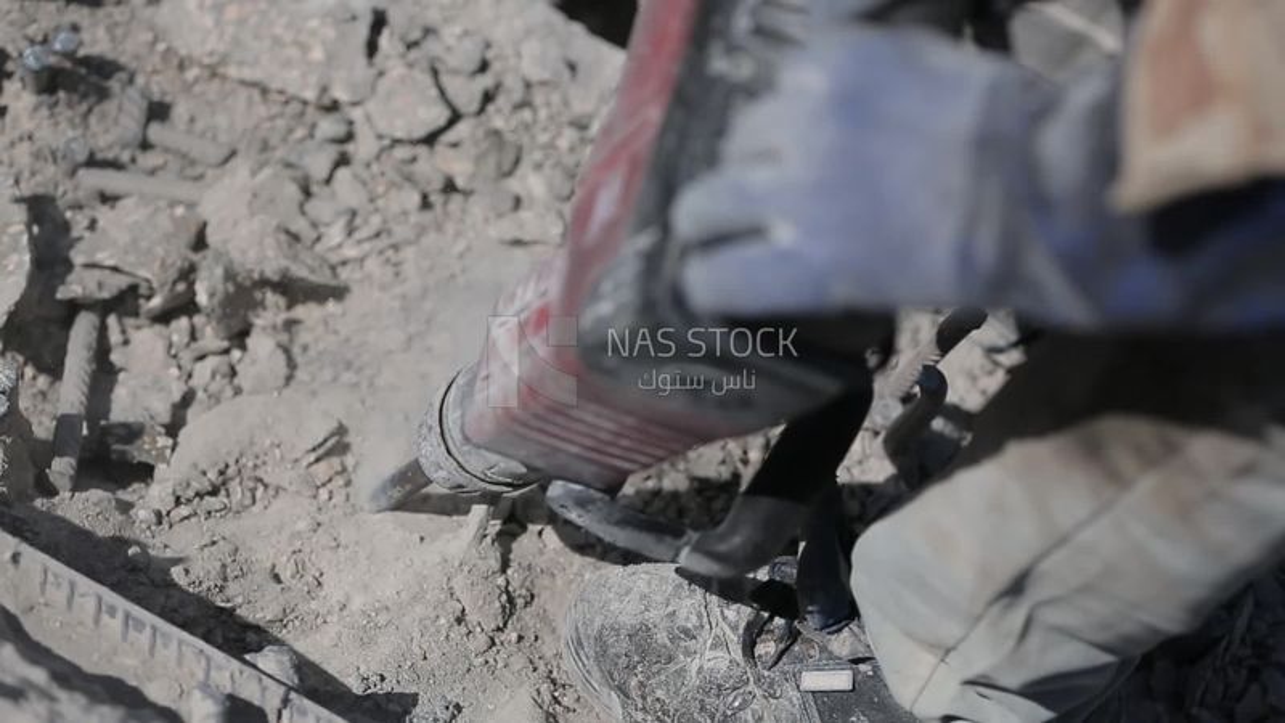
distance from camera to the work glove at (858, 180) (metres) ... 0.84
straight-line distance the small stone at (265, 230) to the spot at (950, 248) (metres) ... 0.68
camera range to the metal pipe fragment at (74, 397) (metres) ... 1.32
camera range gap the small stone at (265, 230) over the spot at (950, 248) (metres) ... 0.56
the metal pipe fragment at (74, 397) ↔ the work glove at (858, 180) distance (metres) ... 0.67
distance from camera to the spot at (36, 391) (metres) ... 1.34
